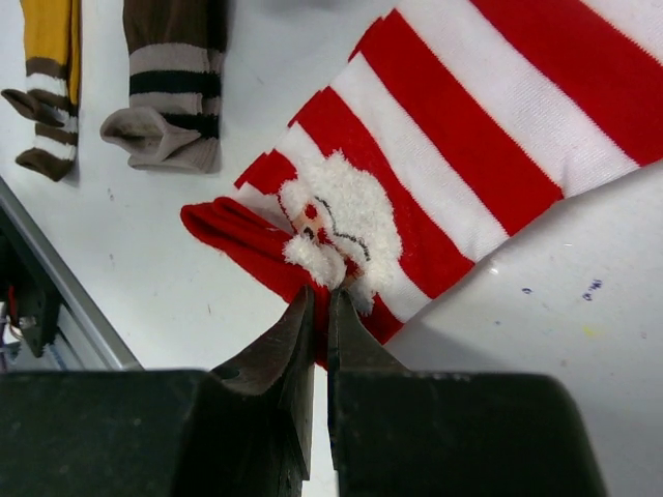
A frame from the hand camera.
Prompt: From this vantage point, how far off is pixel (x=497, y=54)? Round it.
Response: 0.10 meters

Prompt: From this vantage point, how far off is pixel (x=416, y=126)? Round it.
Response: 0.12 meters

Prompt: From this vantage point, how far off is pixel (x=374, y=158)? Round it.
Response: 0.13 meters

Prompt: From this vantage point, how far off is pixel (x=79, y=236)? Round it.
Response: 0.29 meters

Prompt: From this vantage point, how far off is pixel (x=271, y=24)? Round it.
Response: 0.16 meters

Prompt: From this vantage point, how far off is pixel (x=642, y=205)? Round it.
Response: 0.10 meters

